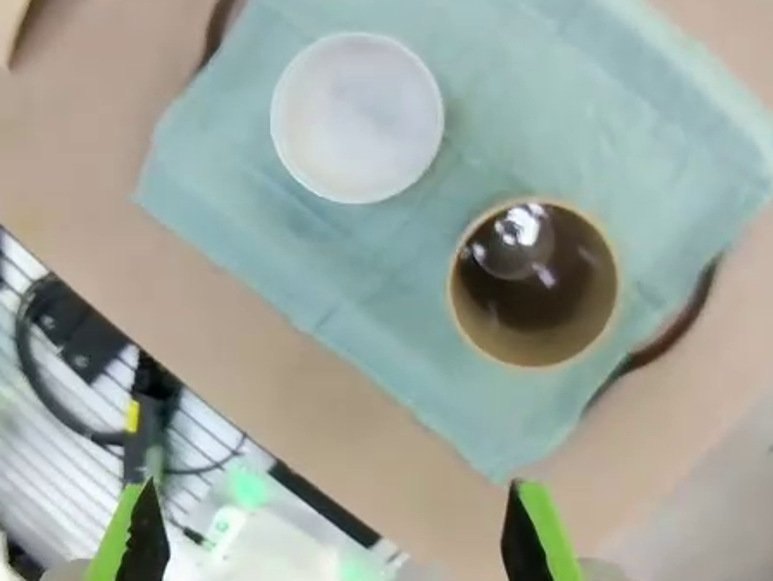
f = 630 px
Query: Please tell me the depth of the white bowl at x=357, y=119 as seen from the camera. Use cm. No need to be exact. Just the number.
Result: 43
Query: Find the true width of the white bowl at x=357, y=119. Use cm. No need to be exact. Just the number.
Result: 11
